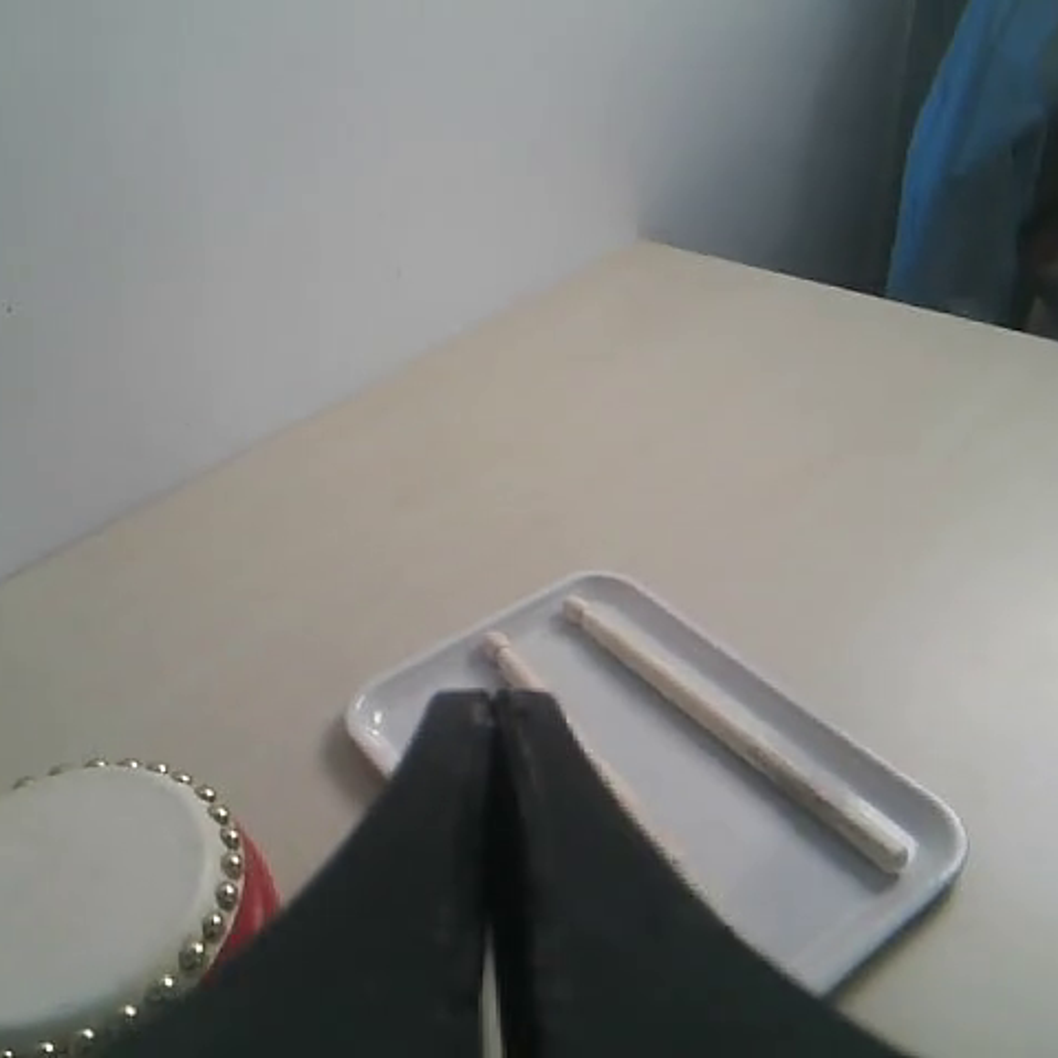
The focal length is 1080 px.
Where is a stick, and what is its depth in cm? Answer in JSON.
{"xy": [836, 805], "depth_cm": 45.7}
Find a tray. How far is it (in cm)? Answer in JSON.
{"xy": [816, 909], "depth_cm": 42.9}
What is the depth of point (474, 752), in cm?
9.9
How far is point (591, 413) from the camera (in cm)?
74.9
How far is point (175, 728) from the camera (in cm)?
52.5
